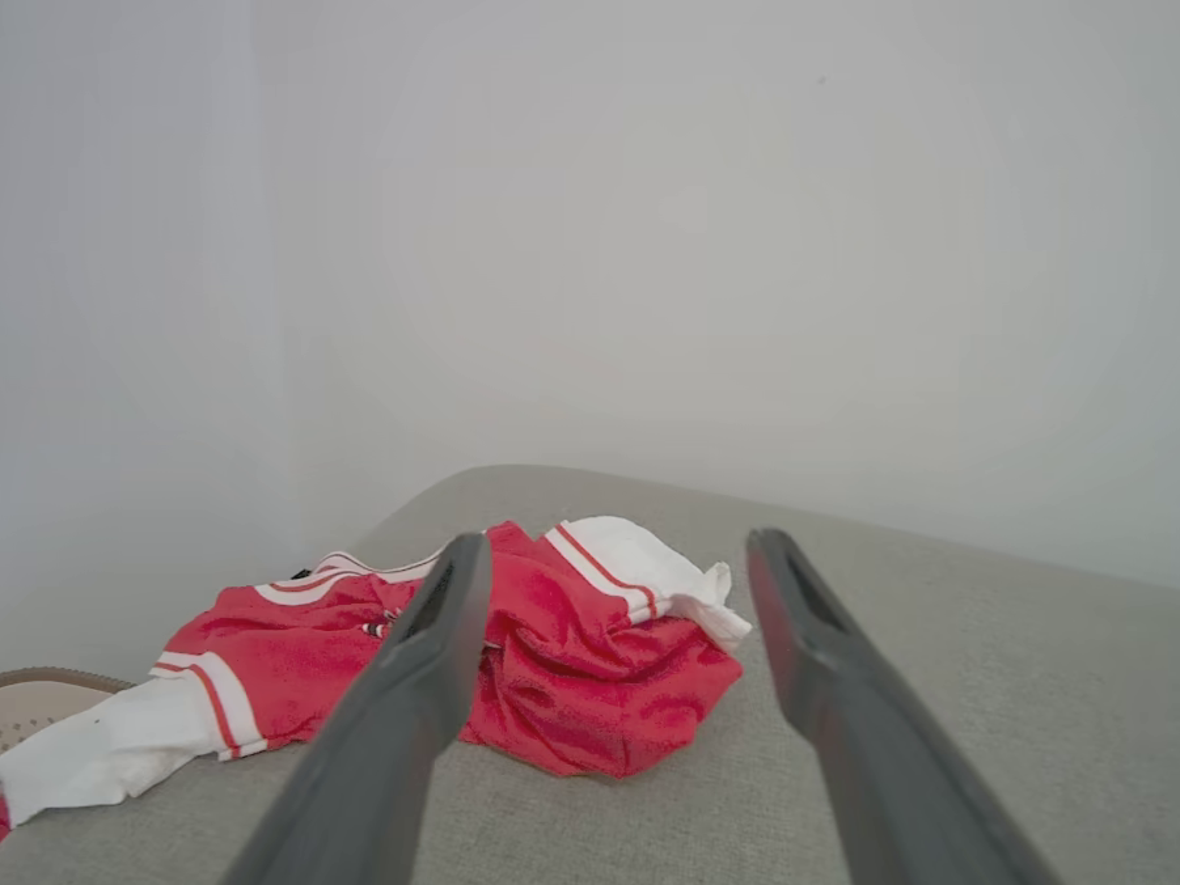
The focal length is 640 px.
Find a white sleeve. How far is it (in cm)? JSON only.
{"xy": [114, 748], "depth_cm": 26.2}
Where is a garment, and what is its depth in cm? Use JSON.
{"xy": [608, 669], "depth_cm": 25.7}
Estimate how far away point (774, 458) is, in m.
0.651
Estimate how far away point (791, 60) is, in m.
0.505
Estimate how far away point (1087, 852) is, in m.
0.244
